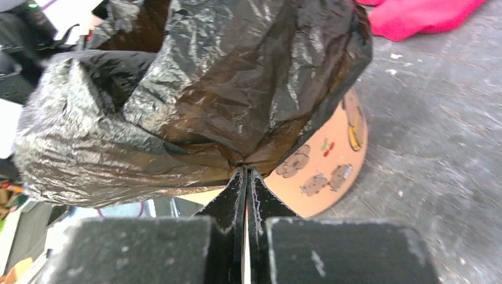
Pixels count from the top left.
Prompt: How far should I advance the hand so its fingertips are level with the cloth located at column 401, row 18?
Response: 24.5 cm

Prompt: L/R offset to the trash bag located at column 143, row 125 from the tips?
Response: 4.6 cm to the left

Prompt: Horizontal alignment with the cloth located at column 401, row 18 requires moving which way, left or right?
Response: right

